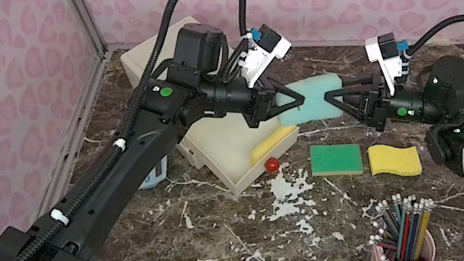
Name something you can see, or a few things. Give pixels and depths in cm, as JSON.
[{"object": "bundle of coloured pencils", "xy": [400, 225], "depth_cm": 77.7}]
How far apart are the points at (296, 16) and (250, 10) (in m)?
0.131
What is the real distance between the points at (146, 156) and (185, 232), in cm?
44.9
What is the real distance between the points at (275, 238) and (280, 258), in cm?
4.2
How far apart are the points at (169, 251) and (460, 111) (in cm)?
62.2
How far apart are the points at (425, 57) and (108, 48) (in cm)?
91.7
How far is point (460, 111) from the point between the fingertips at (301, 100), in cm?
24.6
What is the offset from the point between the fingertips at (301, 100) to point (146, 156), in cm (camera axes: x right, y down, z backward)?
-19.1, 5.5, 21.0
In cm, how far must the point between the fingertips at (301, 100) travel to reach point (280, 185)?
31.2
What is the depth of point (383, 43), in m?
0.658
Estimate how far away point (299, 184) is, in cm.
96.2
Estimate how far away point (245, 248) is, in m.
0.874
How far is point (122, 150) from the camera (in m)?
0.496
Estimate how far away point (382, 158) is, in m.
0.984
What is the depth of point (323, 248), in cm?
87.1
